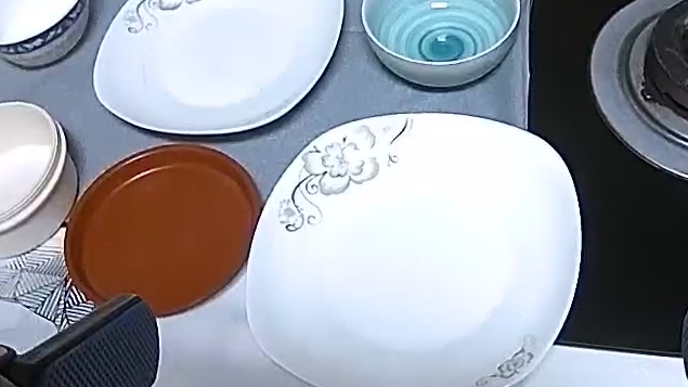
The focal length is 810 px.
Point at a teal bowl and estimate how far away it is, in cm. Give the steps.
Location: (440, 20)
Opposite edges: (363, 22), (519, 22)
Size in the image = 519 − 363 = 156 px
Real size ≈ 12.1 cm
Distance from the camera = focal length × real size ÷ size in the image = 810 × 12.1 ÷ 156 = 62.8 cm
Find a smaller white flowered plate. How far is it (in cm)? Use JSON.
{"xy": [218, 40], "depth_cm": 66.2}
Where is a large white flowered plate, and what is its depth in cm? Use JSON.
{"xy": [411, 257], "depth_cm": 52.9}
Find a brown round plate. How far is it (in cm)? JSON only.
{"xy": [161, 231], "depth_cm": 54.2}
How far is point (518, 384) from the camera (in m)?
0.47
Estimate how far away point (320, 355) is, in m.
0.48
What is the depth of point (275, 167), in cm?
58.1
